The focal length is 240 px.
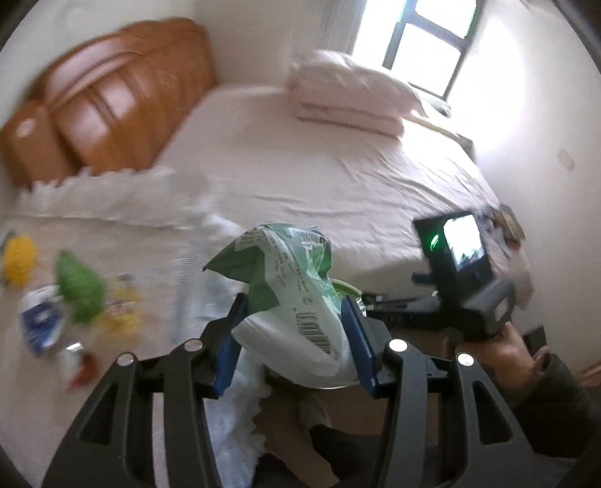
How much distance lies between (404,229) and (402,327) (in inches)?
26.49

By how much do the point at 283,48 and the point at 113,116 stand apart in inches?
51.51

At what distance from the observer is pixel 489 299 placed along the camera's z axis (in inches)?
5.78

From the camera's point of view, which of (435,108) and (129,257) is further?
(435,108)

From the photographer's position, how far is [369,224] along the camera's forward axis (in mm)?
765

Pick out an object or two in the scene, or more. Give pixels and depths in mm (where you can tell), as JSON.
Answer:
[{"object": "lace tablecloth", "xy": [119, 194]}, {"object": "yellow ball", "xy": [19, 256]}, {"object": "green bag", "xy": [78, 287]}, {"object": "snack wrapper", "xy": [291, 302], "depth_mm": 102}, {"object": "wooden headboard", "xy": [108, 95]}, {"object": "blue-white pack", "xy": [40, 322]}]

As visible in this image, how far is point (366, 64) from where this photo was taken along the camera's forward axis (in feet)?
3.281

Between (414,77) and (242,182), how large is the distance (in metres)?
2.476

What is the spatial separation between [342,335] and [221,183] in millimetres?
769

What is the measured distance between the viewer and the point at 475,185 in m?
1.160

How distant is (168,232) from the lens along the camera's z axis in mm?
252

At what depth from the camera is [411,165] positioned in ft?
3.529

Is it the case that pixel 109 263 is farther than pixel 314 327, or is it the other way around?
pixel 109 263

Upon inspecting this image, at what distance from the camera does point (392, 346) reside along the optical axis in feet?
0.244

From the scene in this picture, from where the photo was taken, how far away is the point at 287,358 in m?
0.085

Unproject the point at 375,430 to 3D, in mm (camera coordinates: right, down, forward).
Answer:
(355, 857, 794)

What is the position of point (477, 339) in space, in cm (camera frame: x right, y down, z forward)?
(12.9, 6.9, 12.5)

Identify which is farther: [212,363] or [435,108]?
[435,108]
